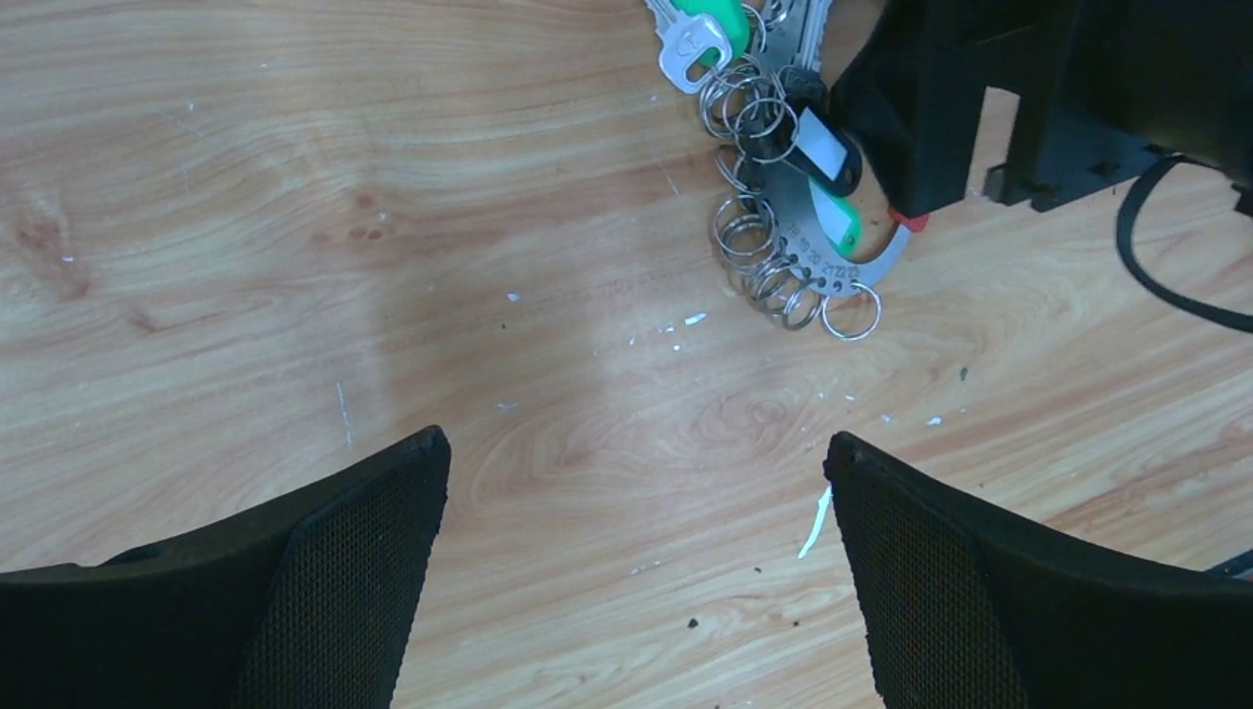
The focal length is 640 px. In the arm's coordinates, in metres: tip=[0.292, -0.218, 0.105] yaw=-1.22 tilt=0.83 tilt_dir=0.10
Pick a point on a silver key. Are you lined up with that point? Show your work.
Silver key: pixel (693, 36)
Going straight down, the gripper lands at: (571, 389)
Error right in the picture ~ 0.041 m
Error up in the picture ~ 0.130 m
Picture right, in the arm's axes = (cos(yaw), sin(yaw)) = (cos(-1.22), sin(-1.22)) = (0.344, -0.939)
Picture up, in the arm's axes = (-sin(yaw), cos(yaw)) = (0.939, 0.344)
Move = error right * picture right + error up * picture up = 0.041 * (0.344, -0.939) + 0.130 * (0.939, 0.344) = (0.136, 0.006) m
New position = tip + move = (0.292, -0.218) + (0.136, 0.006) = (0.428, -0.212) m
Distance to move = sqrt(0.136**2 + 0.006**2) = 0.136 m
Lined up (within 0.02 m)? 0.136 >= 0.02, so no
